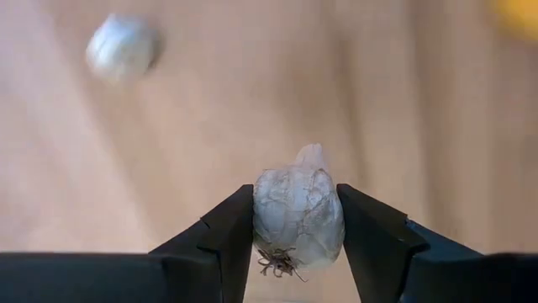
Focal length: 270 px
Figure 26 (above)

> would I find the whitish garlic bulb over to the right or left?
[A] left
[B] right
[A] left
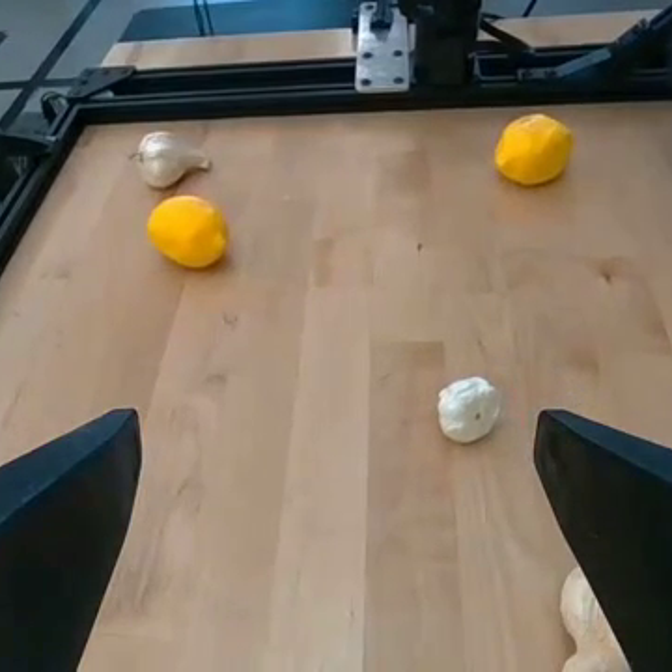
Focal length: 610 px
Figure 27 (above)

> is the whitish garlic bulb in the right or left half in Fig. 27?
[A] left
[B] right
[B] right
